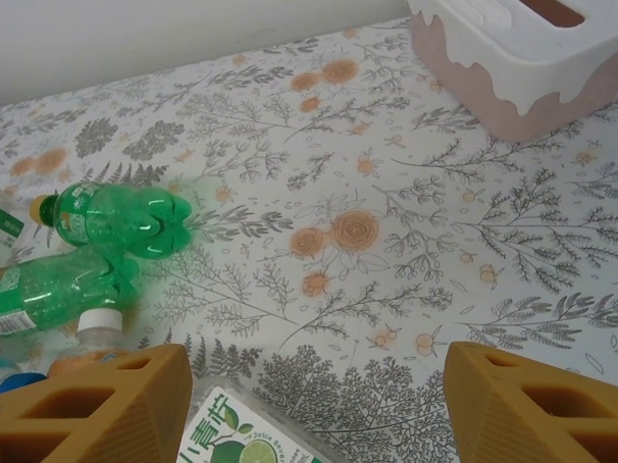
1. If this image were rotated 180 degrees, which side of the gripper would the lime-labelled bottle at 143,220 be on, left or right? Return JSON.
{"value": "right"}
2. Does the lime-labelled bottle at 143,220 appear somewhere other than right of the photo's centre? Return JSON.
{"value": "yes"}
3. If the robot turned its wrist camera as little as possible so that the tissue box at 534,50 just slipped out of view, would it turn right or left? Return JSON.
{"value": "left"}
